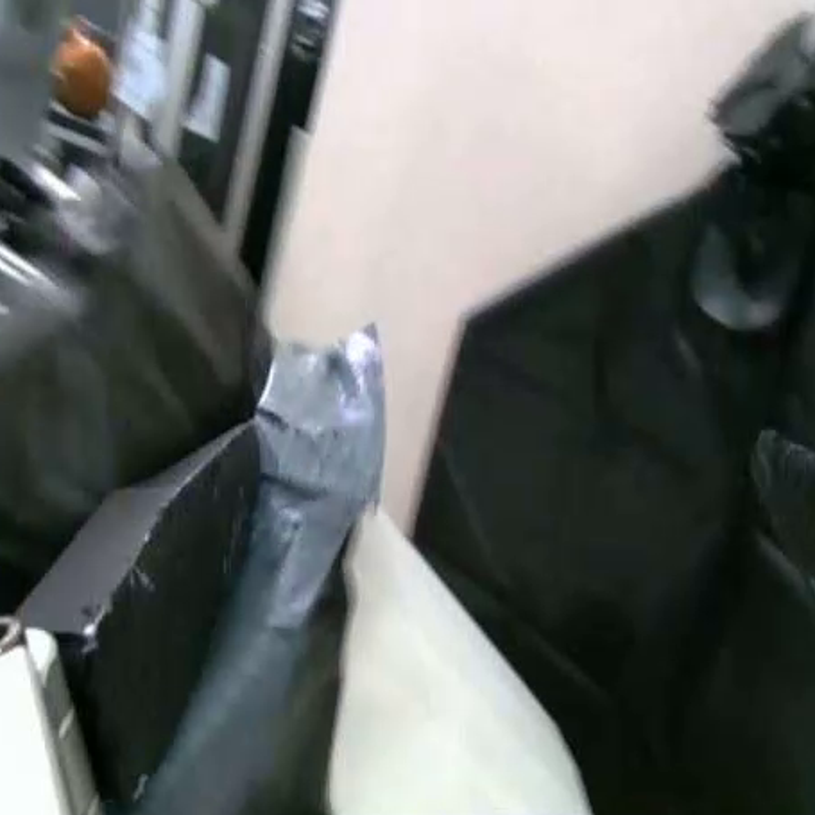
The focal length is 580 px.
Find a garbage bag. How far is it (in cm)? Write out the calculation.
Position in the image: (615, 389)
Endpoints: (458, 364), (769, 417)
Apparent size = sqrt((769 - 458)^2 + (417 - 364)^2) = 315 px
Actual size ≈ 19.1 cm
Distance = focal length * actual size / apparent size = 580 * 19.1 / 315 = 35.2 cm
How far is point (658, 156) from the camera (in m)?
0.37
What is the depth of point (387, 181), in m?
0.60
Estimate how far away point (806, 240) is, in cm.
28.3
